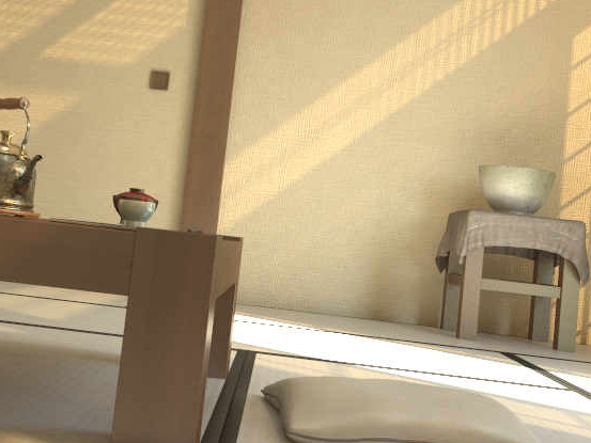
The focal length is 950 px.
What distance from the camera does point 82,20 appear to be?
200 inches

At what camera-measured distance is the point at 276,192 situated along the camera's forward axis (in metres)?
5.07

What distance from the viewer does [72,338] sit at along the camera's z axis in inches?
109

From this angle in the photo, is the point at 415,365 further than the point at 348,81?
No

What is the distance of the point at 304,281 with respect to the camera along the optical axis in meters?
5.06

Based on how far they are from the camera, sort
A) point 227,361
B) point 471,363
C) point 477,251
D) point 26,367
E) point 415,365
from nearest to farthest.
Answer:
point 26,367
point 227,361
point 415,365
point 471,363
point 477,251

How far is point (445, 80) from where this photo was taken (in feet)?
16.7

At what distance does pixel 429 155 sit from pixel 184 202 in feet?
4.34

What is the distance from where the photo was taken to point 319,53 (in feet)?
16.7

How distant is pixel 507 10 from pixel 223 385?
348 cm

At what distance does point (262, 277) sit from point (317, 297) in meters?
0.31

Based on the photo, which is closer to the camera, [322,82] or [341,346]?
[341,346]

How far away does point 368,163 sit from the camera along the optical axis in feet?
16.7

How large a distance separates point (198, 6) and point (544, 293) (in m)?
2.32

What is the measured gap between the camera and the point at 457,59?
5096 millimetres

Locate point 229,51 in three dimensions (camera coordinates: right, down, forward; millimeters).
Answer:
(-353, -907, 5004)

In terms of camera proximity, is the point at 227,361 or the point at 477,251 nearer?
the point at 227,361

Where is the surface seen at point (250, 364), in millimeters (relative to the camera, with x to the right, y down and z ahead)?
(-127, 398, 2687)

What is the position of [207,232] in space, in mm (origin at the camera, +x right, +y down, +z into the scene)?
(-462, 56, 4986)

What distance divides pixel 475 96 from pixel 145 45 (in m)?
1.79

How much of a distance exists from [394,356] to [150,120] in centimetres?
228

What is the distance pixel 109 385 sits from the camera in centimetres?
206

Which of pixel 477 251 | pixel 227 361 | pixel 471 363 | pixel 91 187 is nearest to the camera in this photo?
pixel 227 361
